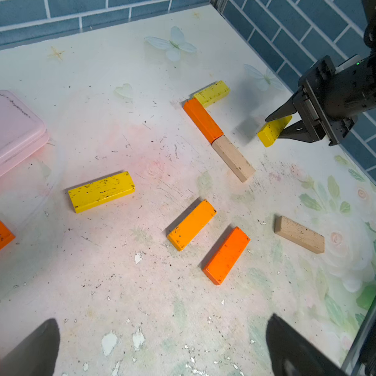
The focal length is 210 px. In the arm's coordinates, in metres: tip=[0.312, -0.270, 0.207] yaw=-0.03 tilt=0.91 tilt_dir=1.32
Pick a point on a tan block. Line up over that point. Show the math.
Tan block: pixel (232, 158)
Spot straight below the gripper: (121, 306)
Error right in the image ≈ 0.176 m
Error up in the image ≈ 0.221 m
Image right, in the arm's axes = (cos(yaw), sin(yaw)) = (cos(-0.03), sin(-0.03)) = (1.000, -0.030)
Image up, in the arm's axes = (-sin(yaw), cos(yaw)) = (0.030, 1.000)
Move = error right × image right + error up × image up = 0.176 × (1.000, -0.030) + 0.221 × (0.030, 1.000) = (0.183, 0.216) m
Goal = tip + move = (0.312, -0.270) + (0.183, 0.216) = (0.495, -0.054) m
Distance to move = √(0.183² + 0.216²) = 0.283 m
Lined up before the move (within 0.02 m)? 0.283 ≥ 0.02, so no
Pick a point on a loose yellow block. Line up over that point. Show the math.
Loose yellow block: pixel (101, 192)
Spot straight below the gripper: (121, 306)
Error right in the image ≈ -0.039 m
Error up in the image ≈ 0.136 m
Image right, in the arm's axes = (cos(yaw), sin(yaw)) = (cos(-0.03), sin(-0.03)) = (1.000, -0.030)
Image up, in the arm's axes = (-sin(yaw), cos(yaw)) = (0.030, 1.000)
Move = error right × image right + error up × image up = -0.039 × (1.000, -0.030) + 0.136 × (0.030, 1.000) = (-0.035, 0.137) m
Goal = tip + move = (0.312, -0.270) + (-0.035, 0.137) = (0.277, -0.133) m
Distance to move = √((-0.035)² + 0.137²) = 0.141 m
Lined up before the move (within 0.02 m)? 0.141 ≥ 0.02, so no
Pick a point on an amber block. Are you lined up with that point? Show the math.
Amber block: pixel (191, 224)
Spot straight below the gripper: (121, 306)
Error right in the image ≈ 0.093 m
Error up in the image ≈ 0.102 m
Image right, in the arm's axes = (cos(yaw), sin(yaw)) = (cos(-0.03), sin(-0.03)) = (1.000, -0.030)
Image up, in the arm's axes = (-sin(yaw), cos(yaw)) = (0.030, 1.000)
Move = error right × image right + error up × image up = 0.093 × (1.000, -0.030) + 0.102 × (0.030, 1.000) = (0.096, 0.099) m
Goal = tip + move = (0.312, -0.270) + (0.096, 0.099) = (0.408, -0.171) m
Distance to move = √(0.096² + 0.099²) = 0.138 m
Lined up (within 0.02 m)? 0.138 ≥ 0.02, so no
